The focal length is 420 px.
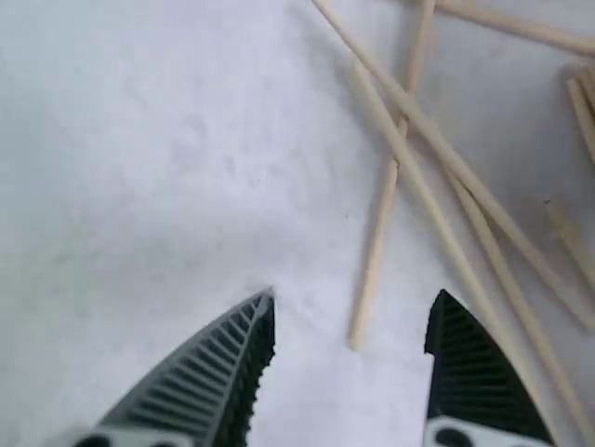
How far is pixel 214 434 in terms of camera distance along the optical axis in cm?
7.8

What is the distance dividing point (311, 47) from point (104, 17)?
3.89 inches

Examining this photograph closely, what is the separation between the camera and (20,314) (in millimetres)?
214

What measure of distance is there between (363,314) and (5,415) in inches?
7.77

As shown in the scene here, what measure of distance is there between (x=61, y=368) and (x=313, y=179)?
0.525ft

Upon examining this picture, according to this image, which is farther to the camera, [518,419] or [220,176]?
[220,176]

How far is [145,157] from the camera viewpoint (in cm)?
20.1

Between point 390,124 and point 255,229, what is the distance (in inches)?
3.08

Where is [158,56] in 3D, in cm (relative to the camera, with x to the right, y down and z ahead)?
(-6.5, -7.8, 19.6)

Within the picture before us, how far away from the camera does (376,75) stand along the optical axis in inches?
7.31

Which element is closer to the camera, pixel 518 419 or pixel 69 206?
pixel 518 419

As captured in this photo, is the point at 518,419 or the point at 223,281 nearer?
the point at 518,419

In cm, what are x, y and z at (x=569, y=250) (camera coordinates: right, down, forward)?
(11.9, 1.1, 18.5)

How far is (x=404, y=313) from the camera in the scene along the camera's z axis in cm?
19.5

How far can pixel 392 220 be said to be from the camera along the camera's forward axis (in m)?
0.19

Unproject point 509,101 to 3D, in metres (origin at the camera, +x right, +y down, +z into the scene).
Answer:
(0.090, -0.053, 0.181)

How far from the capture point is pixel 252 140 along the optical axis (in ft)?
0.64

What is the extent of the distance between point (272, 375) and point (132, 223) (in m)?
0.10

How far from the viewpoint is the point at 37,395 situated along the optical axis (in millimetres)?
218

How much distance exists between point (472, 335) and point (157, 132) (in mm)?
162

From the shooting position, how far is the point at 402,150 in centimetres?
18.8
